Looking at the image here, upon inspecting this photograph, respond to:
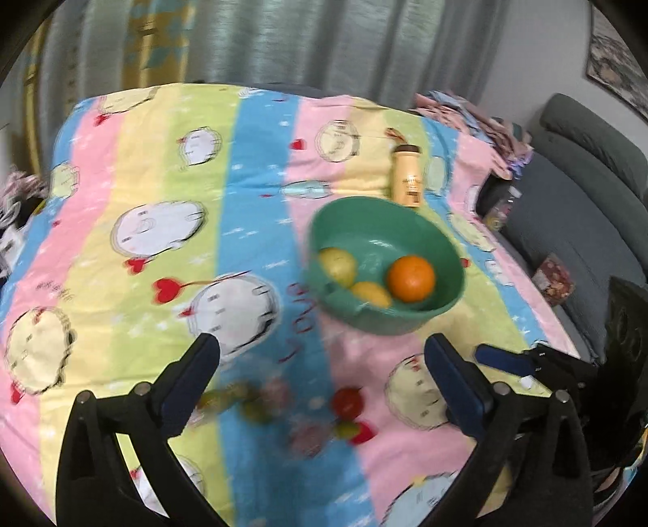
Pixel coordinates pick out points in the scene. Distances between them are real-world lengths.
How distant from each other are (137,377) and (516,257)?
889 mm

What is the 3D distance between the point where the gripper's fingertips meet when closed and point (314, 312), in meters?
0.16

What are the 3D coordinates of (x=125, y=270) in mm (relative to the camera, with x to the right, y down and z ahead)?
(-272, 7, 258)

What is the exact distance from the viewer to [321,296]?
240mm

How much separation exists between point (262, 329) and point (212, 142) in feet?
1.19

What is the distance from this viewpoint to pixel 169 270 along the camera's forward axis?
0.28 m

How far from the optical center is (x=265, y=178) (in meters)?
0.47

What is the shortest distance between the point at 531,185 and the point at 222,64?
1.08m

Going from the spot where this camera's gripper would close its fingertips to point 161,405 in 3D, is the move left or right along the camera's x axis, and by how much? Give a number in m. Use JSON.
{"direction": "left", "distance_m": 0.052}

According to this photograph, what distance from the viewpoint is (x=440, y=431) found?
7.86 inches

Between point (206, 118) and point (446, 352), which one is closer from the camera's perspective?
point (446, 352)

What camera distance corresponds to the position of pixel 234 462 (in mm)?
154

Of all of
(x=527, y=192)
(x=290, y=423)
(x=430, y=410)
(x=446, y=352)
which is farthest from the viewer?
(x=527, y=192)

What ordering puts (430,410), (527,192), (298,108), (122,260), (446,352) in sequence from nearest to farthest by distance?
(446,352), (430,410), (122,260), (298,108), (527,192)

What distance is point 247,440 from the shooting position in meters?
0.17

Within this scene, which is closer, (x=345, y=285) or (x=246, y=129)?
(x=345, y=285)

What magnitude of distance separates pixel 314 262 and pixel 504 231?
727 millimetres

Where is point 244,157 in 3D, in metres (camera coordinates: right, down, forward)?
(-0.156, -0.209, 0.433)

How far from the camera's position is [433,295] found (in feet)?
1.05

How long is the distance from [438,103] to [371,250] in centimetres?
60.6

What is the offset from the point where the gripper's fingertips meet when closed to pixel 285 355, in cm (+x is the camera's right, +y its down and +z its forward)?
(-4.0, 5.9, 11.3)

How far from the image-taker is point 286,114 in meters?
0.43

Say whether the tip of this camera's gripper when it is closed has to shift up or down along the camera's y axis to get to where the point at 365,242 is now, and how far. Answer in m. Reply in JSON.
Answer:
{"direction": "up", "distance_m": 0.071}

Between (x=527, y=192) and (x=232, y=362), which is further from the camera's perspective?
(x=527, y=192)

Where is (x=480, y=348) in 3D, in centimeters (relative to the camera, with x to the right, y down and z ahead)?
(12.5, 6.7, 16.4)

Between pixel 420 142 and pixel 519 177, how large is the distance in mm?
392

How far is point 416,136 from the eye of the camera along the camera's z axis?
532mm
